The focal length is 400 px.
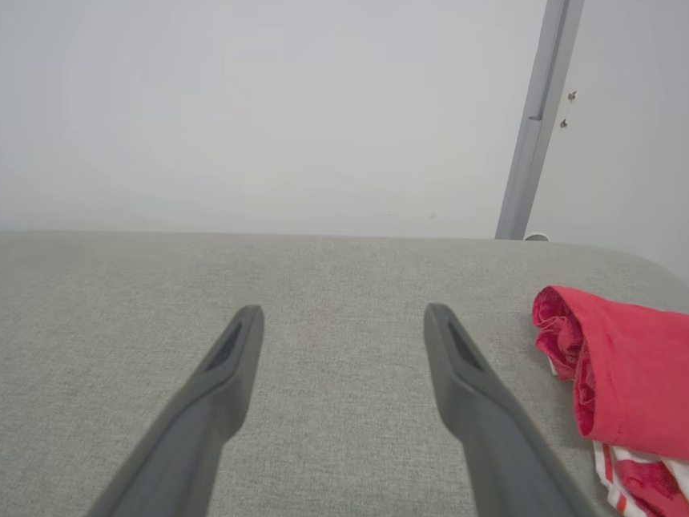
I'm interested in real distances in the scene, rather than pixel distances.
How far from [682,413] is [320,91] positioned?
49.4 centimetres

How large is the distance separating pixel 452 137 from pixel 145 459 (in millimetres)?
568

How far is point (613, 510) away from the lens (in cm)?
20.0

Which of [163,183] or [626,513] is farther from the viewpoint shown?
[163,183]

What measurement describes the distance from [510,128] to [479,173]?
0.241 ft

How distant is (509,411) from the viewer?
73 mm

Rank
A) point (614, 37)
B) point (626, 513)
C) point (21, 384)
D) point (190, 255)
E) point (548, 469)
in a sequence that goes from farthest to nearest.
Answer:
point (614, 37)
point (190, 255)
point (21, 384)
point (626, 513)
point (548, 469)

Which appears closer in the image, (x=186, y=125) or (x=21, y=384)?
(x=21, y=384)

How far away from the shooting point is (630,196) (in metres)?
0.65

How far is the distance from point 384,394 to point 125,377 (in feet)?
0.56

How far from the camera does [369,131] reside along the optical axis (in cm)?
55.7

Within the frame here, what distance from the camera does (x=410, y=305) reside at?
1.077 ft

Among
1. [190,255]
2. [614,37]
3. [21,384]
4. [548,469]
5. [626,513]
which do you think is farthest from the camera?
[614,37]

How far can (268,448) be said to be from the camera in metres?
0.22

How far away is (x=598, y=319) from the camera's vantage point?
24.5 centimetres

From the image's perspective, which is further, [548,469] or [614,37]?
[614,37]

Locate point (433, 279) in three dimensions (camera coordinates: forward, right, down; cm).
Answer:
(36.7, 8.2, 1.9)

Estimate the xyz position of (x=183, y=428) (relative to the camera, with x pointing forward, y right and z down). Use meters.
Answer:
(0.070, -0.029, 0.030)

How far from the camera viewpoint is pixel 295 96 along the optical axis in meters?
0.53

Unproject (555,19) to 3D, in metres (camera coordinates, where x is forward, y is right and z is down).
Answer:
(0.484, 0.265, -0.300)

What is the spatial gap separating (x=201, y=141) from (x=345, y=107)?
216 millimetres

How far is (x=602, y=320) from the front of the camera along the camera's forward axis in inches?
9.69

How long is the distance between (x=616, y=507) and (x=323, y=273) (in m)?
0.26
